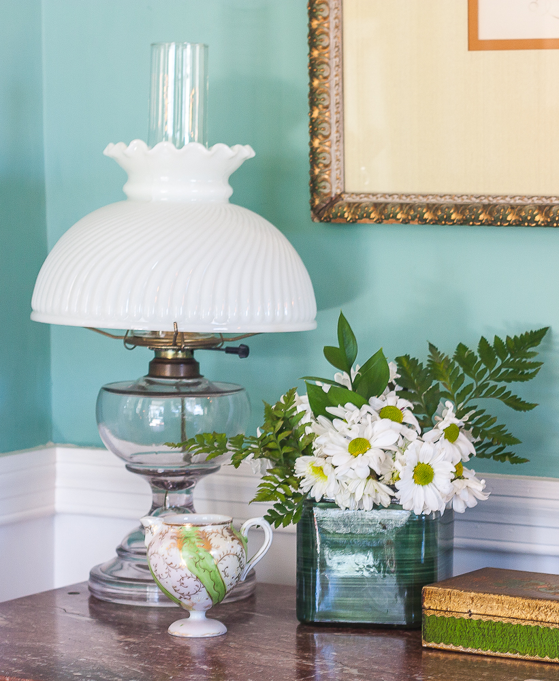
### Before I do anything, I need to know how wide the clear glass lamp base located at x=133, y=548 is. Measure in cm. A rough figure will do. Answer in a sentence.
I'd say 15 cm.

### Does the green glass square vase measure less than 9.9 cm from side to side? Return a boolean.
false

### Would the ribbed glass shade located at x=176, y=254 make it through a 9 cm-wide passage? Return a boolean.
false

### What length does the flower arrangement have in cm? A rough figure will do. Tell me briefly.
Roughly 31 cm at its longest.

### Give me the width of the porcelain pitcher, please. Measure in cm. A rough figure will do. Tell me briefly.
Looks like 10 cm.

### Could you work out the distance between the flower arrangement located at x=385, y=430 and the green glass square vase located at x=369, y=563 in cm? A rough figure will do. Tell me briefly.
Approximately 12 cm.

